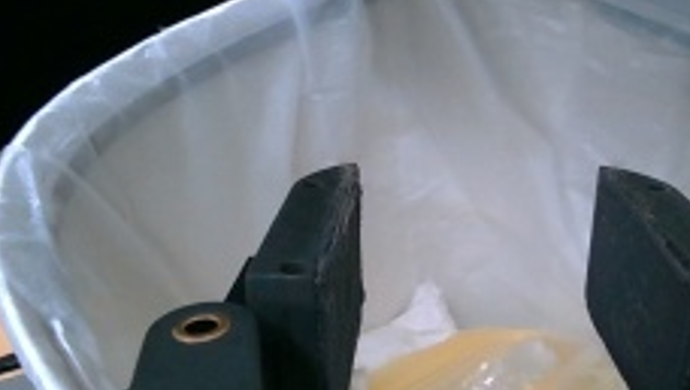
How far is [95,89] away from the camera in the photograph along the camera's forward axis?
191 mm

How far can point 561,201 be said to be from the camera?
26.6 centimetres

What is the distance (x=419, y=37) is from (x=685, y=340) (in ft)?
0.636

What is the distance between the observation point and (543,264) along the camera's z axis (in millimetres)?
299

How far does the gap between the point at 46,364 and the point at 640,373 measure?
0.099 m

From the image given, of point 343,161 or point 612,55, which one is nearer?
point 612,55

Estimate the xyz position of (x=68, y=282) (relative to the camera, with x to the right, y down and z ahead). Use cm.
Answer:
(-5.9, 1.9, 15.1)

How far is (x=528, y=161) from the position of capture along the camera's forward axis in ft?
0.887

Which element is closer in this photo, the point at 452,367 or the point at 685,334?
the point at 685,334

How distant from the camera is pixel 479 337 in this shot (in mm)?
320

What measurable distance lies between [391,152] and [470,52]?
0.057 m

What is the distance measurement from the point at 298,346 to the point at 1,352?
423 millimetres

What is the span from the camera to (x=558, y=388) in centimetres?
29.2

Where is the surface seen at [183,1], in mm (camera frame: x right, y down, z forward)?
(-248, -302, 1064)

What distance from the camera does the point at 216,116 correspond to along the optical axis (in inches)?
8.74

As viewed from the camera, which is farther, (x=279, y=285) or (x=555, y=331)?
(x=555, y=331)

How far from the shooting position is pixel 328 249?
0.268 feet

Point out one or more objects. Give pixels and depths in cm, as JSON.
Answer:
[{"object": "thin plastic liner", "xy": [237, 34], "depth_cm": 21.6}]
